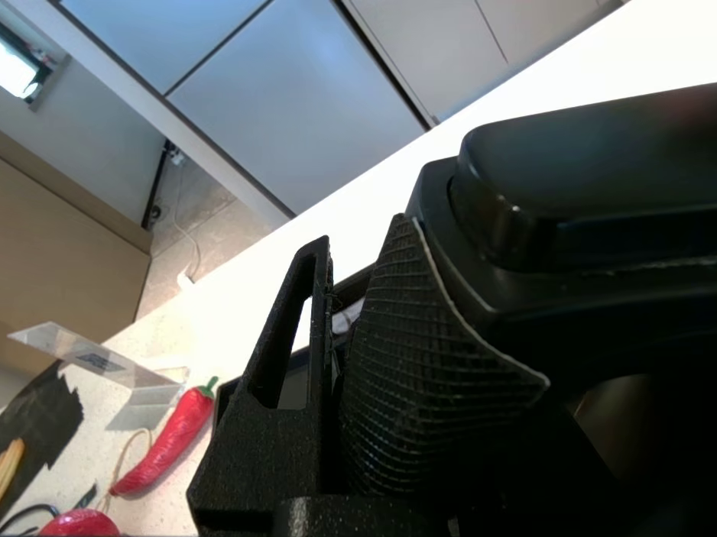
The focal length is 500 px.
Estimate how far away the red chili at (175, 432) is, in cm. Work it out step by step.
True span ≈ 14.2 cm
Edges: (129, 492), (216, 381)
Span in the image = sqrt((216 - 129)^2 + (492 - 381)^2) = 141 px
Depth = focal length * true span / span in the image = 500 * 14.2 / 141 = 50.4 cm
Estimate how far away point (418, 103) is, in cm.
182.2
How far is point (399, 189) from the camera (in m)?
0.52
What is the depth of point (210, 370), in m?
0.55
